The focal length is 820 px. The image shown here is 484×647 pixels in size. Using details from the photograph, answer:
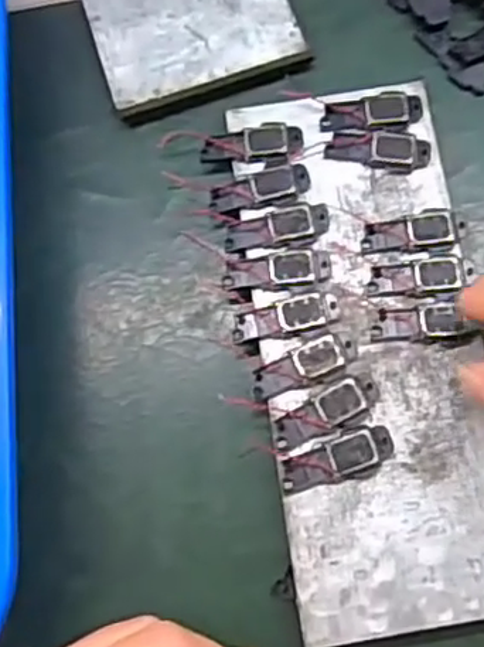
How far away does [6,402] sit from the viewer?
0.266 meters

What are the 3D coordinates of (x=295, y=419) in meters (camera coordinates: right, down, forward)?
(0.019, 0.033, 0.286)

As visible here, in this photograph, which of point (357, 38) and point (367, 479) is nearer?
point (367, 479)

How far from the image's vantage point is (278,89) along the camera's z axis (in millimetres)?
328

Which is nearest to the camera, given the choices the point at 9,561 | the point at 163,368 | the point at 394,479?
the point at 9,561

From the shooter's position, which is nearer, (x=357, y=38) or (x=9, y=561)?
(x=9, y=561)

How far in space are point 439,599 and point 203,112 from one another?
0.200 m

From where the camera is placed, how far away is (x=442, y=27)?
0.329 meters

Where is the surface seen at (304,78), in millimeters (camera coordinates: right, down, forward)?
(25, -99, 328)

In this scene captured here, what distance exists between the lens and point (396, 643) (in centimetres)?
27.1

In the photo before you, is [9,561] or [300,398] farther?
[300,398]

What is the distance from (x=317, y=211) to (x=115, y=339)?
0.089 metres

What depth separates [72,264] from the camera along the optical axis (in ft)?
1.055

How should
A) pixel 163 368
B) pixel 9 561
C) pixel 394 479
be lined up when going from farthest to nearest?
pixel 163 368, pixel 394 479, pixel 9 561

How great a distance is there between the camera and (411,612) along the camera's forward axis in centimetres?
26.7

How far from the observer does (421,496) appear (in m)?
0.277

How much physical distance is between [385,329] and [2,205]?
0.139m

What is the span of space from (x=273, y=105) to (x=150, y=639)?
0.197 meters

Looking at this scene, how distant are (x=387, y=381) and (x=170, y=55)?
0.157 m

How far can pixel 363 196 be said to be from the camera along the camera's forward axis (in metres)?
0.309

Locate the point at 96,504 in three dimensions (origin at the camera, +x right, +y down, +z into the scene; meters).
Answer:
(-0.050, 0.063, 0.298)

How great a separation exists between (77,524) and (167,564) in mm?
35

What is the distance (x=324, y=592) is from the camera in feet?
0.891
